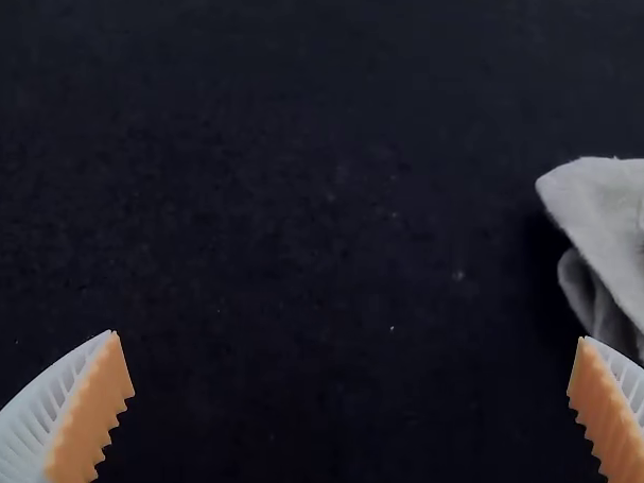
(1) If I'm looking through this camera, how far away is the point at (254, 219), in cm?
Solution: 21 centimetres
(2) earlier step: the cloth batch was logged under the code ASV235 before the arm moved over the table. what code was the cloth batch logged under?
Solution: the cloth batch was logged under ASV235.
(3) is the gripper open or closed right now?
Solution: it's wide open
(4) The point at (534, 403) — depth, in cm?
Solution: 19 centimetres
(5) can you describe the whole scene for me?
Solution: a dark surface with a few pale specks fills most of the view, and a crumpled light grey cloth sits at the right edge, partly cut off. two ribbed gripper fingers, whitish with orange inner faces, poke in from the bottom left and bottom right corners.
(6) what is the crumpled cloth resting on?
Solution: the cloth is resting on a dark, nearly black surface.
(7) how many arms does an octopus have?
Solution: an octopus has eight arms.
